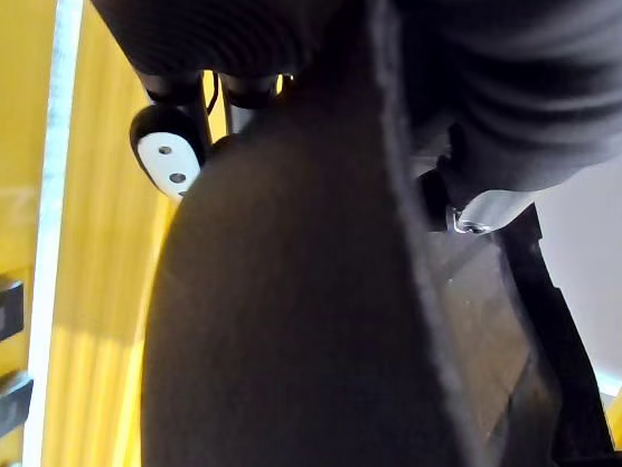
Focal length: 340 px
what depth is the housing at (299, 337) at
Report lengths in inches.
2.6

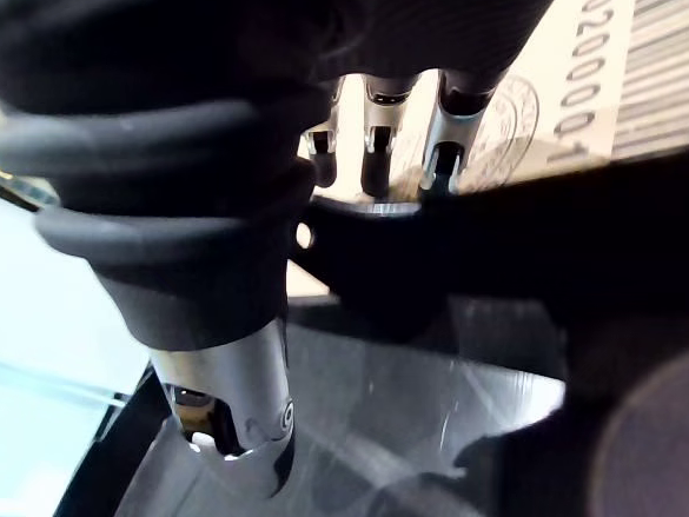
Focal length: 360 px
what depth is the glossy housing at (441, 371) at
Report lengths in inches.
3.7

